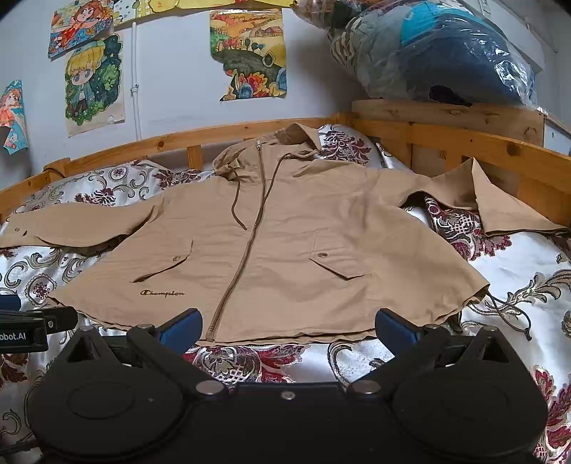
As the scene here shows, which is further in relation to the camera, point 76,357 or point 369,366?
point 369,366

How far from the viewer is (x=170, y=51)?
26.53 inches

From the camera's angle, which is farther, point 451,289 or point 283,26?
point 283,26

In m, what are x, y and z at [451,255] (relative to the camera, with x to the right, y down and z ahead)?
(0.193, 0.010, 0.278)

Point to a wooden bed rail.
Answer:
[464, 143]

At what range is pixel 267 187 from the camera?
0.622m

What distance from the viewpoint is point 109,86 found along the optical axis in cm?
65.7

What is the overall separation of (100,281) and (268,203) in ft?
1.250

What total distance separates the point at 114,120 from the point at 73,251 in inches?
22.80

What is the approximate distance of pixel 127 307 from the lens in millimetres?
296

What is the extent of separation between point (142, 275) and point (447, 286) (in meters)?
0.425

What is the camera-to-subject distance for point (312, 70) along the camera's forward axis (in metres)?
0.824

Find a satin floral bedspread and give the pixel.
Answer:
(517,285)

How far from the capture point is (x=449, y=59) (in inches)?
13.83

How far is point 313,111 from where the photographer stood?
89.6cm

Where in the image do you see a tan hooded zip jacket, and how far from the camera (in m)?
[285,250], 0.421 m

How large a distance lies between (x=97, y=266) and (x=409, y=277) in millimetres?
498

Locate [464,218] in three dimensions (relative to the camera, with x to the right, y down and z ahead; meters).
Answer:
(0.245, -0.040, 0.315)

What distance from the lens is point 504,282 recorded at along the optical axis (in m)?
0.234

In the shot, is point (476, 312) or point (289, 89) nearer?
point (476, 312)
